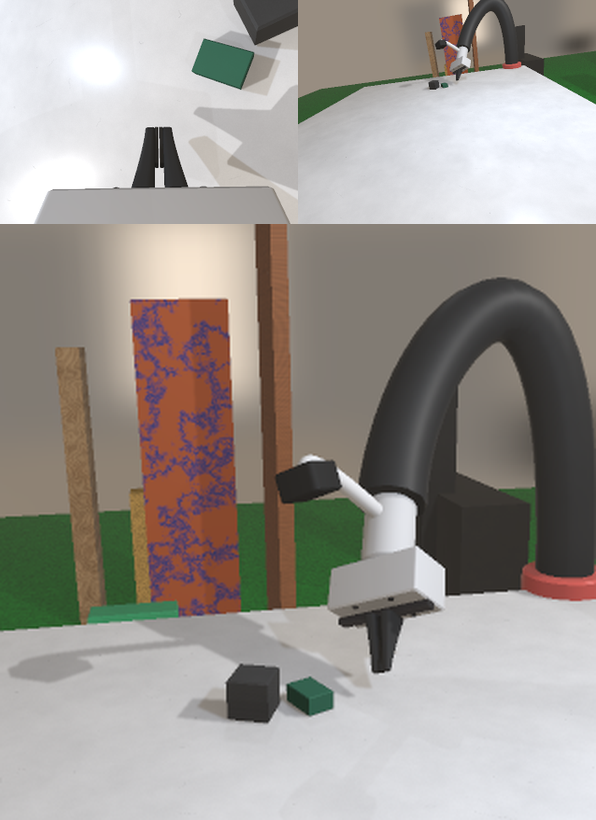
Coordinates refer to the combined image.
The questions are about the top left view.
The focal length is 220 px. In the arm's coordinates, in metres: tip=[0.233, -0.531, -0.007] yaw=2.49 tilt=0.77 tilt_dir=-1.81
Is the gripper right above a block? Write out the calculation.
Block: pixel (223, 63)
Spot straight below the gripper: (169, 126)
Gap right in the image ≈ 0.040 m
Gap up in the image ≈ 0.040 m
Image right, in the arm's axes = (cos(yaw), sin(yaw)) = (cos(2.49), sin(2.49)) = (-0.795, 0.606)
Image up, in the arm's axes = (-sin(yaw), cos(yaw)) = (-0.606, -0.795)
Move = gap right · image right + gap up · image up = 0.040 · (-0.795, 0.606) + 0.040 · (-0.606, -0.795) = (-0.056, -0.008) m
New position = tip + move = (0.233, -0.531) + (-0.056, -0.008) = (0.177, -0.539) m
Distance to move = √((-0.056)² + (-0.008)²) = 0.057 m
Lined up (within 0.02 m)? 0.057 ≥ 0.02, so no
